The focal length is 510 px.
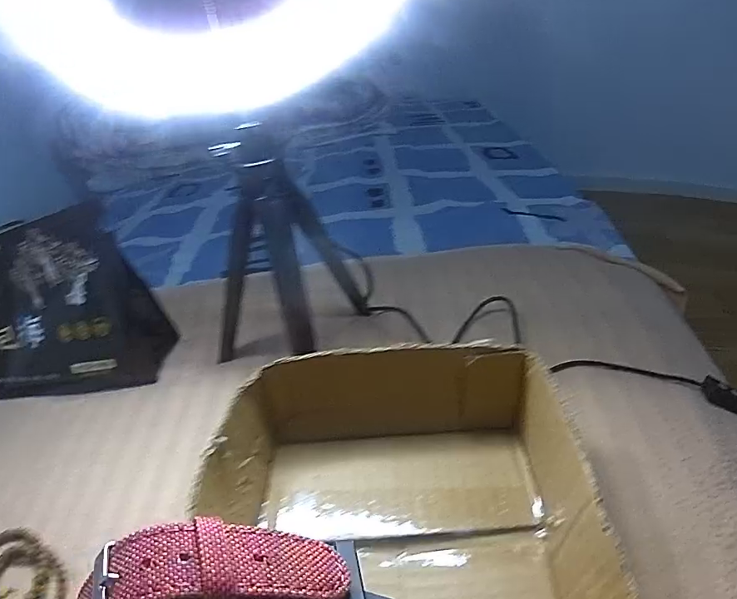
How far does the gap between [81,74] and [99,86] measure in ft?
0.054

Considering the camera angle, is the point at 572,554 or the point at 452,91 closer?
the point at 572,554

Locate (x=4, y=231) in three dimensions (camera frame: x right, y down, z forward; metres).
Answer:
(-0.299, -0.075, 0.352)

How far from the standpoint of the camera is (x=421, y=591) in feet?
0.716

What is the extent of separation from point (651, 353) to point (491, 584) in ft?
0.817

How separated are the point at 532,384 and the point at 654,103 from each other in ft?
5.391

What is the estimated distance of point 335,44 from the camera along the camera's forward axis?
0.260 meters

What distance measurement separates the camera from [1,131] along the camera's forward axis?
82.3 cm

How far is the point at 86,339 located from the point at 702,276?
133.1 cm

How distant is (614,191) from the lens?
161.0 centimetres

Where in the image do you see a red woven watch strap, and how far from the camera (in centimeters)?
[217,568], 7.5 centimeters

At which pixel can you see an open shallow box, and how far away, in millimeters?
(408, 497), 269 millimeters

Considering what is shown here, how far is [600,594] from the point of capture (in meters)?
0.170

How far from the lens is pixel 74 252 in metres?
0.366

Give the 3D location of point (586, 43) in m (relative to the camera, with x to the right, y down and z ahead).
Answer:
(0.696, -0.843, 1.377)

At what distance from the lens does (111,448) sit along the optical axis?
33.6 cm

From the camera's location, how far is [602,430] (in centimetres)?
30.3

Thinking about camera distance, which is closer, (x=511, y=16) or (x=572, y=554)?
(x=572, y=554)

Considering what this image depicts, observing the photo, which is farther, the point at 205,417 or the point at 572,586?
the point at 205,417
